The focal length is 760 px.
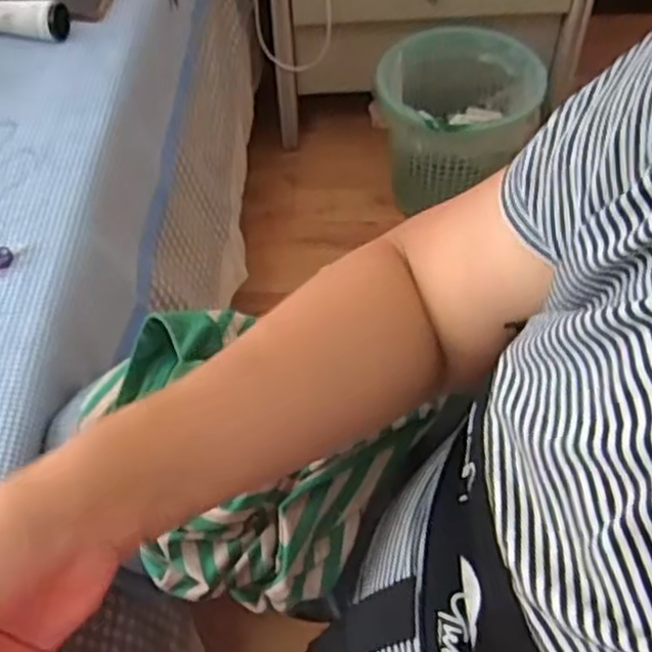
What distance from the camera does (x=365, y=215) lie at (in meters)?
1.349

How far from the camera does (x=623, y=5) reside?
1.620 meters

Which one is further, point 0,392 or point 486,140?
point 486,140

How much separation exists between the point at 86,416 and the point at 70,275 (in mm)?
156

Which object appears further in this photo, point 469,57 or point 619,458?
point 469,57

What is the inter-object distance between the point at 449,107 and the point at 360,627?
1.032m

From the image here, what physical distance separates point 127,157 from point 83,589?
573mm

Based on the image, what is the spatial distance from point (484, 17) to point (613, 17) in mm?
528

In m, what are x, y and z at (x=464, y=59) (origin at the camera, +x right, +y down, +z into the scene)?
(0.221, -0.427, 1.264)

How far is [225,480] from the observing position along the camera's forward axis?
0.345 meters

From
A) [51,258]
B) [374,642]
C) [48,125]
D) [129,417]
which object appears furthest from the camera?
[48,125]

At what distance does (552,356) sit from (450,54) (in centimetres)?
105.3

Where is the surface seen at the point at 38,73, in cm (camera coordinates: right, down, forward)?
(-29.4, -25.8, 78.0)

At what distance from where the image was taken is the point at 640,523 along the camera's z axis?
0.262m

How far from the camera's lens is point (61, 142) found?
73.1 centimetres

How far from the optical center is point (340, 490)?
0.474m

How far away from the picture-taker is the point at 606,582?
0.866 feet

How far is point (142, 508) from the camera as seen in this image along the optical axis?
31.6 centimetres

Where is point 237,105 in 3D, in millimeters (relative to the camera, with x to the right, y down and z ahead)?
(-136, -336, 1181)

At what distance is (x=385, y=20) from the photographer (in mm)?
1247

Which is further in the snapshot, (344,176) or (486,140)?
(344,176)

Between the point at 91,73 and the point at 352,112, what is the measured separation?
0.688 m

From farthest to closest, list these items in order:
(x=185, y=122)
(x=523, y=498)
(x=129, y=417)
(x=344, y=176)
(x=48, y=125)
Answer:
1. (x=344, y=176)
2. (x=185, y=122)
3. (x=48, y=125)
4. (x=129, y=417)
5. (x=523, y=498)
